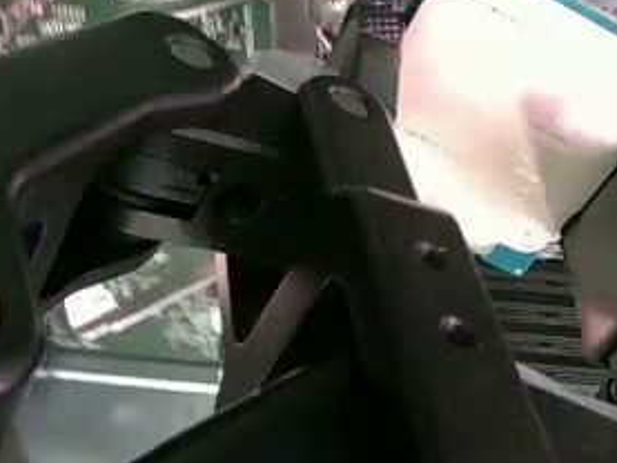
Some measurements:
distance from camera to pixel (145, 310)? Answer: 24.2 cm
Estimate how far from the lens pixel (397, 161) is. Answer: 10.2 cm
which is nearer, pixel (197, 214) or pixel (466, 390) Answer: pixel (466, 390)
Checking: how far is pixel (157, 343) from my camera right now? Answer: 25.4 cm
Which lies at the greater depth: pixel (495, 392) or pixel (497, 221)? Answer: pixel (497, 221)
